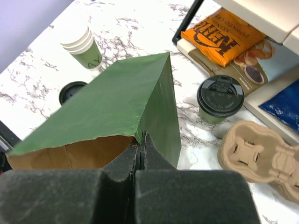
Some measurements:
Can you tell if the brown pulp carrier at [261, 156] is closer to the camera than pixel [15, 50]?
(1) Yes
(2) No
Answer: 1
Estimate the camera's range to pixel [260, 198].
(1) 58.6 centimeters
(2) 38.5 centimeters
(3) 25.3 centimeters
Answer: 2
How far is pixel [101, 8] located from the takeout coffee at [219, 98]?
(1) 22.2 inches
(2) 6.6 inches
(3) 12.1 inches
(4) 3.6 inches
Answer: 1
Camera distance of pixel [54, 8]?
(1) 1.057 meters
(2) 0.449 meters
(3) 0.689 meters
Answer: 3
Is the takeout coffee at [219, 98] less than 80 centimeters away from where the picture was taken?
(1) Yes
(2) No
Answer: 1
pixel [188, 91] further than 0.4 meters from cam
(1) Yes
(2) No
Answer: 1
